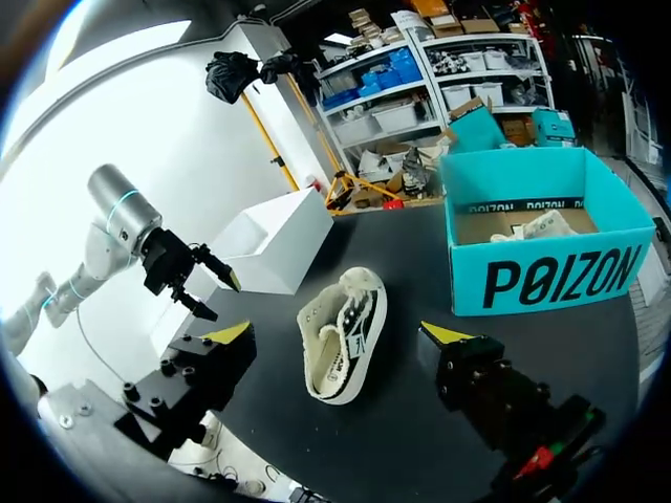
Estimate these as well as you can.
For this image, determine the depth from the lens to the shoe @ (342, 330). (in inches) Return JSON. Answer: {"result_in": 11.0}
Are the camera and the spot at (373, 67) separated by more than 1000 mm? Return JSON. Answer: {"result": true}
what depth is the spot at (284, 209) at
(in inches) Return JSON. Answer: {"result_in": 28.6}
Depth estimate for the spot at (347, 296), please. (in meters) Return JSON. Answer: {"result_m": 0.366}
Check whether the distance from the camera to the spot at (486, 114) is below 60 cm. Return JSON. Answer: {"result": false}
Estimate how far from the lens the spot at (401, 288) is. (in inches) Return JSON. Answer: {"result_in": 16.0}
